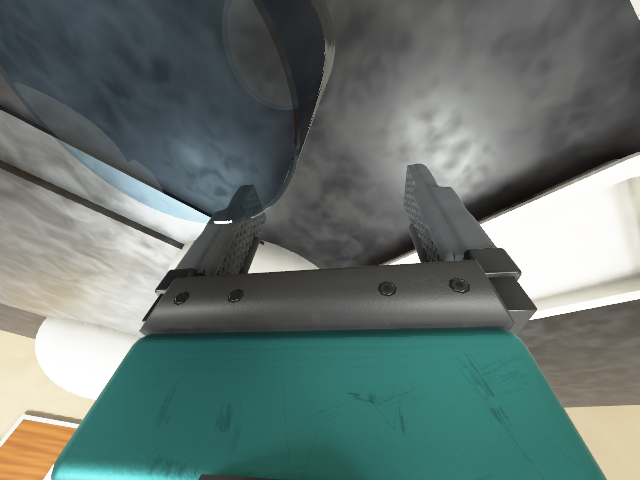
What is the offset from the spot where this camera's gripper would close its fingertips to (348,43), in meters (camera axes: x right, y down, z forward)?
(0.017, -0.132, 0.039)

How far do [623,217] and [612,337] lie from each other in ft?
1.190

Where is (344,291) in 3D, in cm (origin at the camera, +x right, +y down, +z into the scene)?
(0.7, 1.4, 6.2)

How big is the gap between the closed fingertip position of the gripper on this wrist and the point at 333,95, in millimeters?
127

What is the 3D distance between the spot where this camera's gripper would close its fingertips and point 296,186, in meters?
0.156

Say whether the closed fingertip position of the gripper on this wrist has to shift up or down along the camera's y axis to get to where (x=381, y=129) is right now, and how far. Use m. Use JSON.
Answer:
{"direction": "up", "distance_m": 0.083}

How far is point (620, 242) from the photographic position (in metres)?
0.283

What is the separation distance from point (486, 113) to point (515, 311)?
22.6cm

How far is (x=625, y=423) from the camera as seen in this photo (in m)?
1.427

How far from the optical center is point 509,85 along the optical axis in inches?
7.66

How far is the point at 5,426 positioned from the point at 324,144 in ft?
12.213

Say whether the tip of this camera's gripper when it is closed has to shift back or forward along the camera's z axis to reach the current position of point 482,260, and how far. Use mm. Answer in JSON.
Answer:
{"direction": "back", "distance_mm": 78}

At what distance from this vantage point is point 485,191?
266mm

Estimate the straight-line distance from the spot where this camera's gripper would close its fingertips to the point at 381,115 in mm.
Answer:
130

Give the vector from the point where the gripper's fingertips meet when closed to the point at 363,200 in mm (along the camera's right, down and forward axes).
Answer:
(50, -21, 147)

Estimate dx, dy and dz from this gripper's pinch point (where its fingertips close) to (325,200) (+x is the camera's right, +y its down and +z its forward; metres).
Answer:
(0.001, -0.023, 0.156)

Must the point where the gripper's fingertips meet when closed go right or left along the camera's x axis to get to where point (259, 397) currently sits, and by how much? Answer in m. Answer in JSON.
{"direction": "left", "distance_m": 0.018}

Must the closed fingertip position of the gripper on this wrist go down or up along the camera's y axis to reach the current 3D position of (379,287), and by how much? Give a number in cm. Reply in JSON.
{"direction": "down", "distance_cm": 4.3}

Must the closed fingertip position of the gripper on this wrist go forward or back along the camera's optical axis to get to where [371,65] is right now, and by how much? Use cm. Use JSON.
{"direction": "forward", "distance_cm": 4.7}

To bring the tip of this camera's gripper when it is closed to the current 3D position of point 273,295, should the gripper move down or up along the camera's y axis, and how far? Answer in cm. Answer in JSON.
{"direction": "down", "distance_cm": 4.6}
